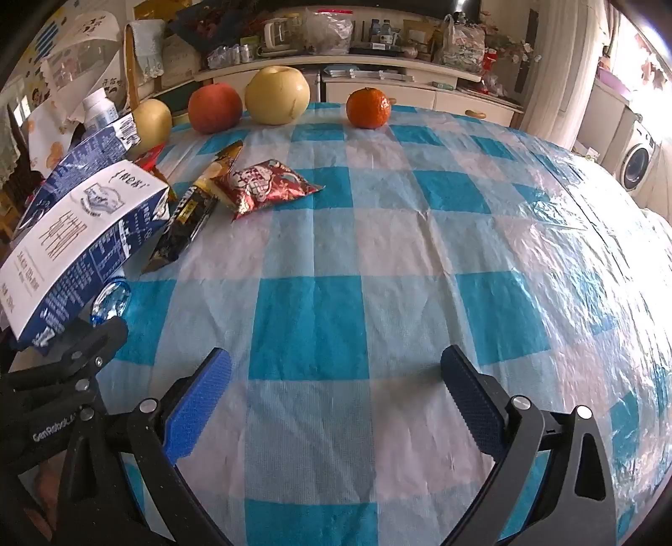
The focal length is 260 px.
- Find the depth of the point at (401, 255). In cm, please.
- It's roughly 14.8 centimeters from the lens.
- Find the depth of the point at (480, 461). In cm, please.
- It's roughly 8.2 centimeters from the lens.
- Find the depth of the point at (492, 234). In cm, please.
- It's roughly 16.2 centimeters from the lens.
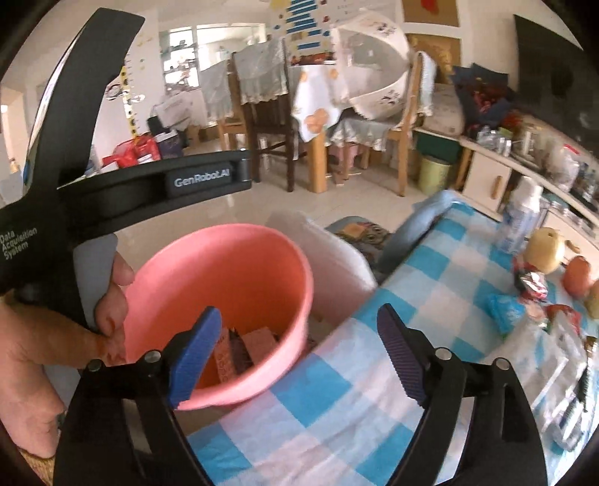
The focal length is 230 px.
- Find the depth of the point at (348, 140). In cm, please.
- It's roughly 128.8 centimeters from the lens.
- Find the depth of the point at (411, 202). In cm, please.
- It's roughly 127.6 centimeters from the lens.
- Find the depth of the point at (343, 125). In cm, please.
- It's roughly 123.9 centimeters from the lens.
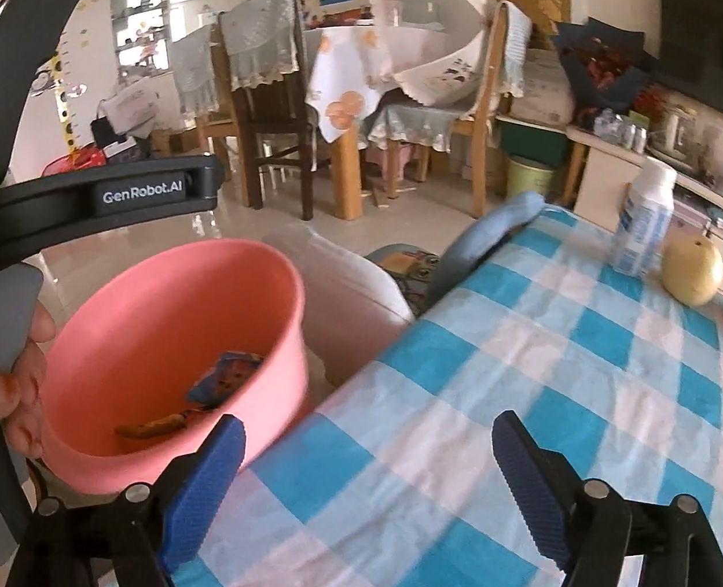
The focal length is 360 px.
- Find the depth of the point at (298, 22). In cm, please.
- It's roughly 88.9 centimeters from the lens.
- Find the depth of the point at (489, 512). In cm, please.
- It's roughly 15.3 centimeters from the lens.
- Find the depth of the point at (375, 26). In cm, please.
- It's roughly 91.7 centimeters from the lens.
